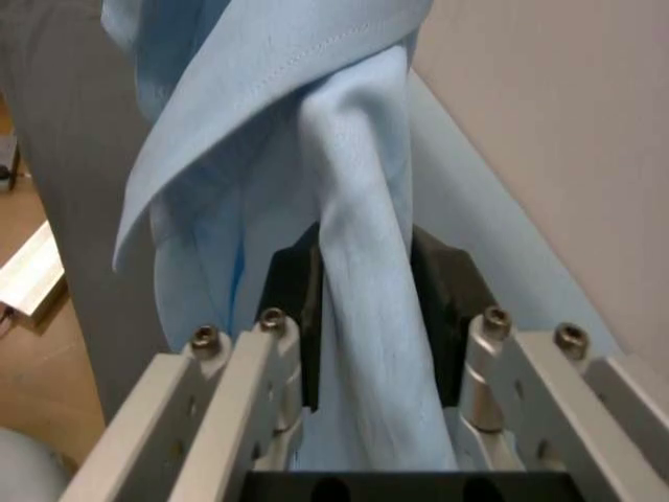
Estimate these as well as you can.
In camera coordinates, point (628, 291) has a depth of 57.3 centimeters.
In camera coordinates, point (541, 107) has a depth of 60.8 centimeters.
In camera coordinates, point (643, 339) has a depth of 57.0 centimeters.
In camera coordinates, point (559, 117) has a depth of 59.2 centimeters.
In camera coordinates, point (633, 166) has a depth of 53.4 centimeters.
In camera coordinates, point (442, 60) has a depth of 71.9 centimeters.
